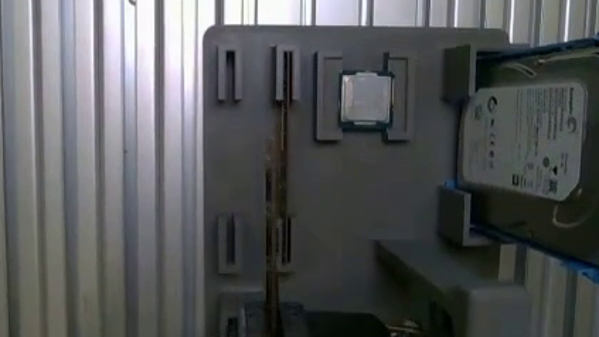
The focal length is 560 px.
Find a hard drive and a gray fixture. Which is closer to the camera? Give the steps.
Hard drive: pixel (550, 153), depth ~ 28.2 cm
Gray fixture: pixel (371, 201), depth ~ 37.9 cm
Compare the depths: 28.2 < 37.9
Closer to the camera: hard drive
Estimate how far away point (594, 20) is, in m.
0.39
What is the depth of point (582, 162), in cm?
25.9
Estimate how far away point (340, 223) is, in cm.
37.9
